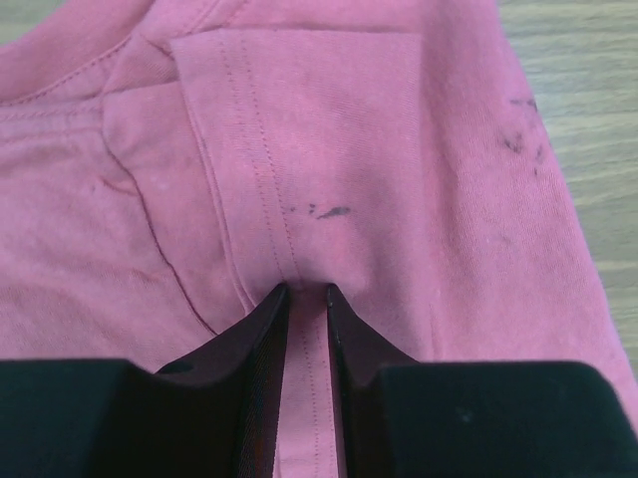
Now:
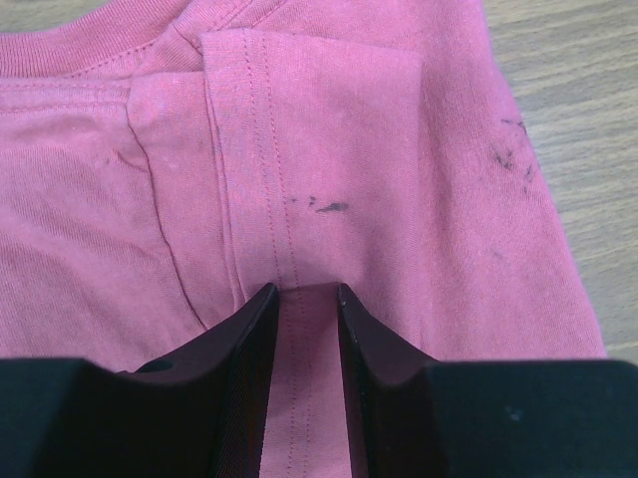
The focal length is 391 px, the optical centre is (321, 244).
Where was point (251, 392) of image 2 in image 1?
on the gripper
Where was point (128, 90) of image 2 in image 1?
moved
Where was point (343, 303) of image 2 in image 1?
on the gripper
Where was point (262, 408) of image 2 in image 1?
on the gripper
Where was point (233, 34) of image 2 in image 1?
moved
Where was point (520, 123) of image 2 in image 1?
moved
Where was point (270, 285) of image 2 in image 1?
moved
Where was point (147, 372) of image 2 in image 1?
on the gripper
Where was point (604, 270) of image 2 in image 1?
out of view
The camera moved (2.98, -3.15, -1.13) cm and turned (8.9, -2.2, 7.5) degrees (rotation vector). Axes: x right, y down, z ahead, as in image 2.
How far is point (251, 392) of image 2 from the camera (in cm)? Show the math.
Match in image 1: it moves with the camera, so can't triangulate
Depth: about 9.3 cm
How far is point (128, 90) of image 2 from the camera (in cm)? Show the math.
Match in image 1: it moved, so can't triangulate
Depth: about 14.0 cm
